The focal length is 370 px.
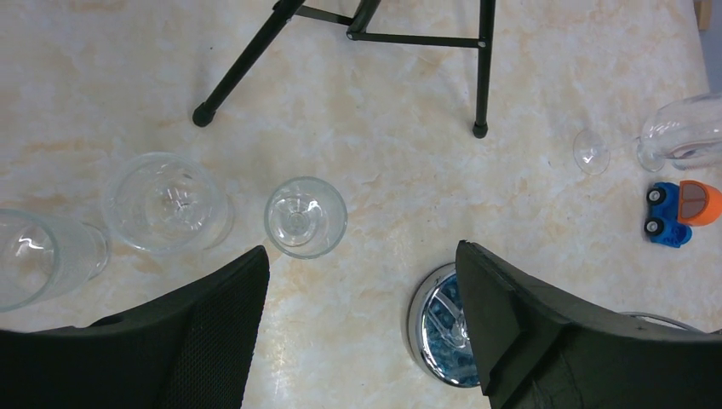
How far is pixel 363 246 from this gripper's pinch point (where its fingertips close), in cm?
28.2

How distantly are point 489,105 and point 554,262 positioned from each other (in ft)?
0.77

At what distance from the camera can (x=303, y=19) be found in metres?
0.43

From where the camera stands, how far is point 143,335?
6.3cm

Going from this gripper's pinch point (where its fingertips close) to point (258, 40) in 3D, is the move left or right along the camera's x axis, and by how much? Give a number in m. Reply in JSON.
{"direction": "left", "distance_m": 0.090}

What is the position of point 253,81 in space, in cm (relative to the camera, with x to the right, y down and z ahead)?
(-12.7, -13.7, 40.8)

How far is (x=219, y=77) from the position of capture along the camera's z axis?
1.304 ft

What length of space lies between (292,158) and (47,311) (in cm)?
27.0

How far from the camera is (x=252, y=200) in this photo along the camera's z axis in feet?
1.30

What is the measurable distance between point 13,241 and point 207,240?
0.15m

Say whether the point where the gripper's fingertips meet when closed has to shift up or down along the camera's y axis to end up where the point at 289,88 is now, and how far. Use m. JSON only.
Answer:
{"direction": "up", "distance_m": 0.152}

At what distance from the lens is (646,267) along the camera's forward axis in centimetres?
55.7

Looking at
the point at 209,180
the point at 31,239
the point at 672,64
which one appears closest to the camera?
the point at 31,239

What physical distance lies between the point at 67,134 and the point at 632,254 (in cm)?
73.3

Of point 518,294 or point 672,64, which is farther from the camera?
point 672,64

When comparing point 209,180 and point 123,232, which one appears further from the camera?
point 209,180

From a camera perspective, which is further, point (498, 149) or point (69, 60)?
point (498, 149)

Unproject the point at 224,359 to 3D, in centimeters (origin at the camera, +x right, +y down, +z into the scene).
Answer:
(-3.9, 4.2, 9.9)

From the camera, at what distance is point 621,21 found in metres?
0.59

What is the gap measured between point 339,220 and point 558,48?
42.8cm

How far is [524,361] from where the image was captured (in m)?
0.09

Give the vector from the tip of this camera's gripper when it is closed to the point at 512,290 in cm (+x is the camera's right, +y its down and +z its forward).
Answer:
(3.8, 0.3, -5.3)

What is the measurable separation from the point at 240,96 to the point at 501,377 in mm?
386

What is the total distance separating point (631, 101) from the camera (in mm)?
578

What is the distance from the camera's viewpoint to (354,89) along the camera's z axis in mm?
442

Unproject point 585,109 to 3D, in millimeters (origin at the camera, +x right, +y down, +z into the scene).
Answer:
(328, -143, 548)

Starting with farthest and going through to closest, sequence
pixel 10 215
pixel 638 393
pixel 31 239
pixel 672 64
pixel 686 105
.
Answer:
pixel 672 64 > pixel 686 105 > pixel 31 239 > pixel 10 215 > pixel 638 393
